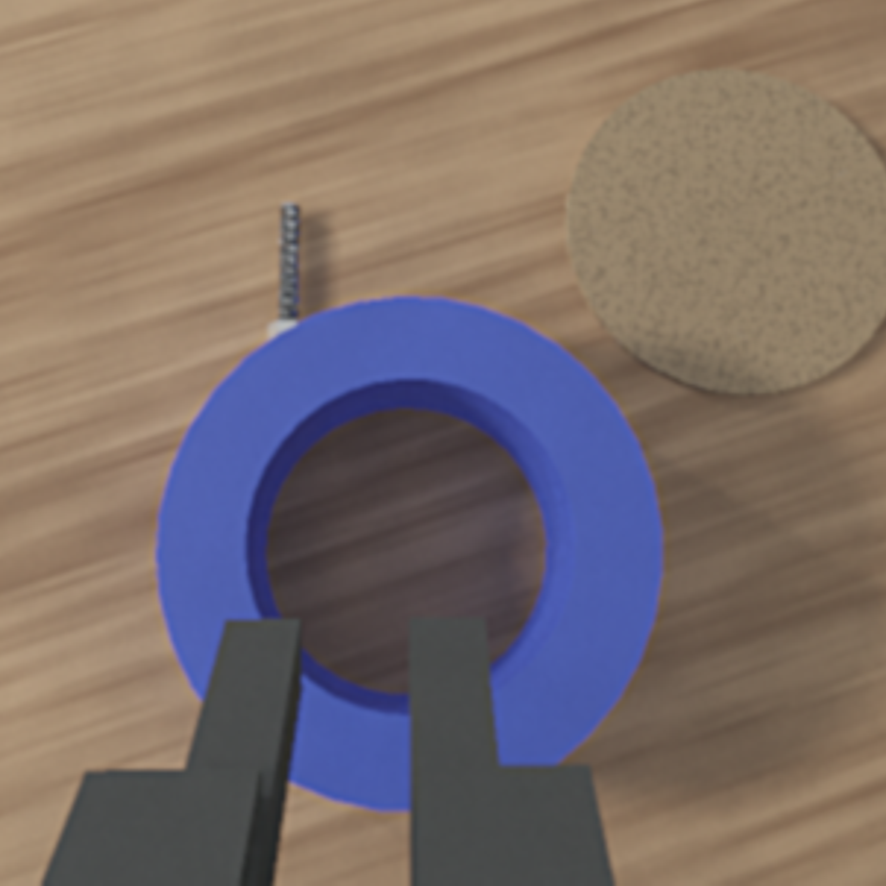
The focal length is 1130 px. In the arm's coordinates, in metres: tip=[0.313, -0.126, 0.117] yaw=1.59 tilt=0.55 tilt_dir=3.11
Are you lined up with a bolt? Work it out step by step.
Bolt: at (288, 268)
Spot straight below the gripper: (365, 624)
Error right in the picture ≈ -0.021 m
Error up in the picture ≈ 0.096 m
Picture right, in the arm's axes = (cos(yaw), sin(yaw)) = (cos(1.59), sin(1.59)) = (-0.019, 1.000)
Picture up, in the arm's axes = (-sin(yaw), cos(yaw)) = (-1.000, -0.019)
Move = error right × picture right + error up × picture up = -0.021 × (-0.019, 1.000) + 0.096 × (-1.000, -0.019) = (-0.096, -0.023) m
Target = tip + move = (0.313, -0.126) + (-0.096, -0.023) = (0.217, -0.149) m
Length of the move = √((-0.096)² + (-0.023)²) = 0.099 m
Lined up (within 0.02 m)? 0.099 ≥ 0.02, so no
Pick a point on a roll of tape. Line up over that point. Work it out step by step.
Roll of tape: at (479, 391)
Spot straight below the gripper: (365, 624)
Error right in the picture ≈ 0.028 m
Error up in the picture ≈ 0.055 m
Picture right, in the arm's axes = (cos(yaw), sin(yaw)) = (cos(1.59), sin(1.59)) = (-0.019, 1.000)
Picture up, in the arm's axes = (-sin(yaw), cos(yaw)) = (-1.000, -0.019)
Move = error right × picture right + error up × picture up = 0.028 × (-0.019, 1.000) + 0.055 × (-1.000, -0.019) = (-0.056, 0.027) m
Target = tip + move = (0.313, -0.126) + (-0.056, 0.027) = (0.257, -0.099) m
Length of the move = √((-0.056)² + 0.027²) = 0.062 m
Lined up before the move (within 0.02 m)? 0.062 ≥ 0.02, so no
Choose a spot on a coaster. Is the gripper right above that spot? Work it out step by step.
Coaster: at (734, 233)
Spot straight below the gripper: (365, 624)
Error right in the picture ≈ 0.106 m
Error up in the picture ≈ 0.108 m
Picture right, in the arm's axes = (cos(yaw), sin(yaw)) = (cos(1.59), sin(1.59)) = (-0.019, 1.000)
Picture up, in the arm's axes = (-sin(yaw), cos(yaw)) = (-1.000, -0.019)
Move = error right × picture right + error up × picture up = 0.106 × (-0.019, 1.000) + 0.108 × (-1.000, -0.019) = (-0.110, 0.104) m
Target = tip + move = (0.313, -0.126) + (-0.110, 0.104) = (0.203, -0.022) m
Length of the move = √((-0.110)² + 0.104²) = 0.151 m
Lined up (within 0.02 m)? 0.151 ≥ 0.02, so no
